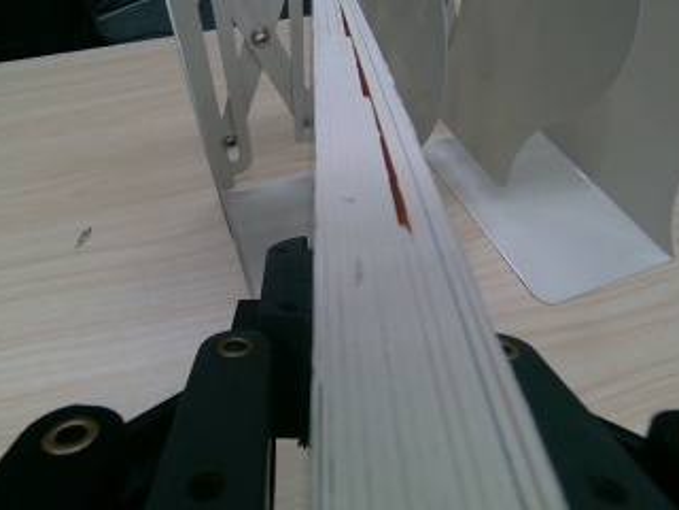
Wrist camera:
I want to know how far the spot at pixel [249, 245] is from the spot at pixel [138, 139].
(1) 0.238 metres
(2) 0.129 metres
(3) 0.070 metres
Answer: (2) 0.129 metres
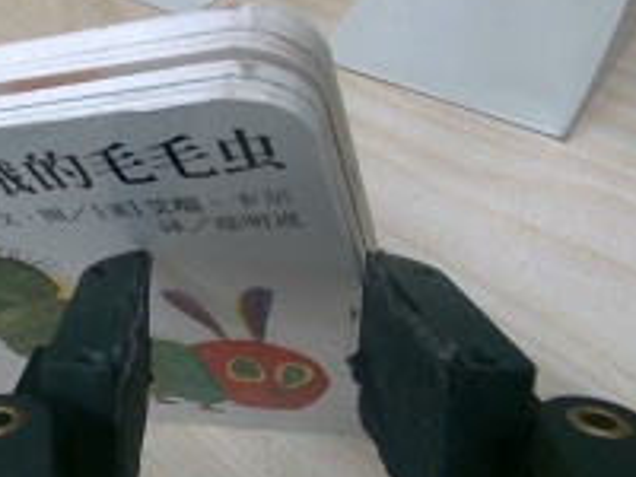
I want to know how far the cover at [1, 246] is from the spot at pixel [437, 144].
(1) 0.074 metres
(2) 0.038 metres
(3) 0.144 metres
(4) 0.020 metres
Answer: (3) 0.144 metres
